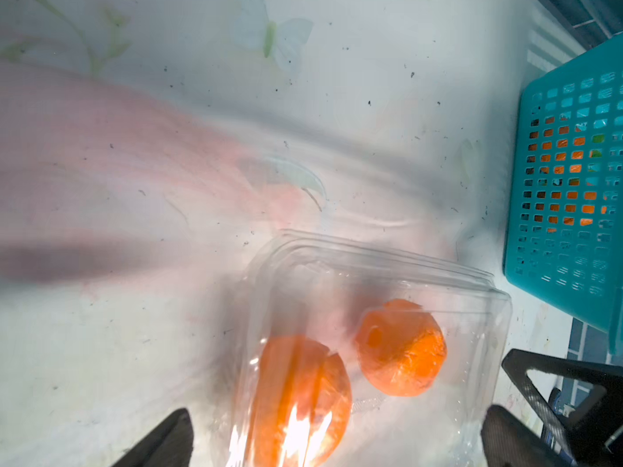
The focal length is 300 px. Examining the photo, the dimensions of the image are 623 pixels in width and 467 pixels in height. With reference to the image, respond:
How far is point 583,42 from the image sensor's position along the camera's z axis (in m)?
0.367

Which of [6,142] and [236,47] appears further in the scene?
[236,47]

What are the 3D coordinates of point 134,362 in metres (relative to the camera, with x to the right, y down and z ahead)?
(-0.078, 0.054, 0.138)

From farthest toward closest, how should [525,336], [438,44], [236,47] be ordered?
[525,336] → [438,44] → [236,47]

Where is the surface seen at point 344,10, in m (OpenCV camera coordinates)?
(0.020, -0.120, 0.173)

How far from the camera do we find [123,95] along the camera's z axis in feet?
0.415

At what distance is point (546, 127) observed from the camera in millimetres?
265

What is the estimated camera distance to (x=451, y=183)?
0.805 feet

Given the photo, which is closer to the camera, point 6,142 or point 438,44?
point 6,142

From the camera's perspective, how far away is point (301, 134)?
16.8cm

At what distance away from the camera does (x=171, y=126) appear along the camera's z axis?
0.136 meters

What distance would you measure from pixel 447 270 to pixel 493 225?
85 millimetres

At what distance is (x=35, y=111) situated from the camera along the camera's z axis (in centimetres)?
11.5

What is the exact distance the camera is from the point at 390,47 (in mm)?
194

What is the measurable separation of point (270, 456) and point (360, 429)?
8.0 cm

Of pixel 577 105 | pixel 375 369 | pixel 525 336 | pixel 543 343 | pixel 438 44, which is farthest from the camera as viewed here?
pixel 543 343

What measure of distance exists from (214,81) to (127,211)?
6.6cm

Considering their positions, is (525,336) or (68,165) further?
(525,336)

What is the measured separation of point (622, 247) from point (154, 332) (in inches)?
12.85

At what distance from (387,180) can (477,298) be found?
17.6cm

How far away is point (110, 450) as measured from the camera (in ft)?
0.448

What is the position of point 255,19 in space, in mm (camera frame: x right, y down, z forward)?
(-26, -96, 149)

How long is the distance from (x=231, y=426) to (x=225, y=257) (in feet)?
0.288
